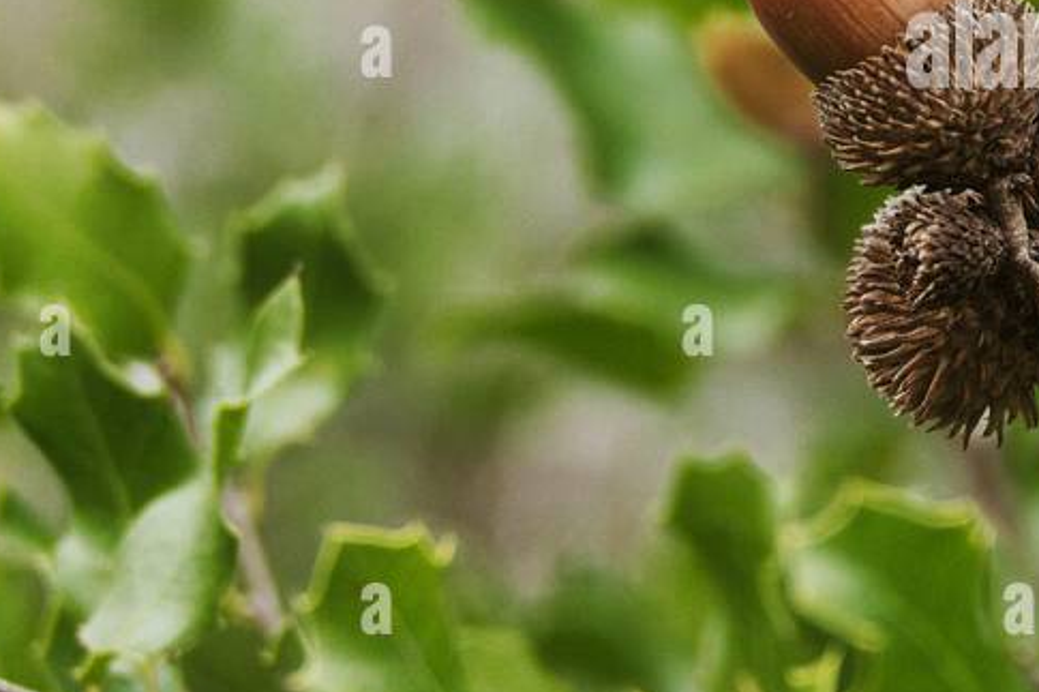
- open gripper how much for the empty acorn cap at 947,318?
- I'd say 1.8 cm.
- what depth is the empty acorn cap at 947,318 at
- Somewhere near 25.9 cm.
